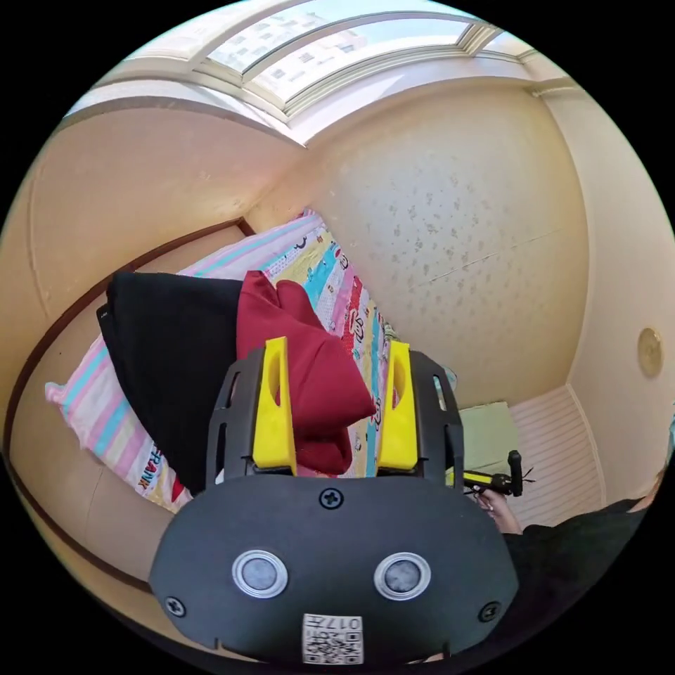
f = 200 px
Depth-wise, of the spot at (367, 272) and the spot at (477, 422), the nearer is the spot at (367, 272).
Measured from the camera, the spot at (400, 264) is 1.39 m away.
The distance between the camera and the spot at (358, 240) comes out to 1.31 m.
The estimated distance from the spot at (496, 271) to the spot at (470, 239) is 0.38 m.
